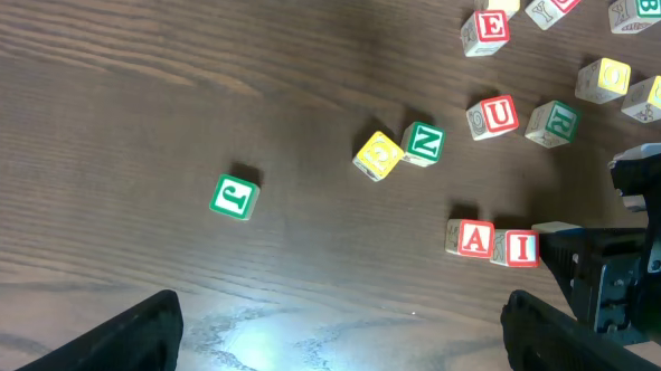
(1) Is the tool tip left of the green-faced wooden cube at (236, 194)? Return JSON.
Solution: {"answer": false}
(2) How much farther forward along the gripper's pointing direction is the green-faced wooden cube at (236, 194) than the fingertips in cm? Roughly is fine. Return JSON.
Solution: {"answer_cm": 19}
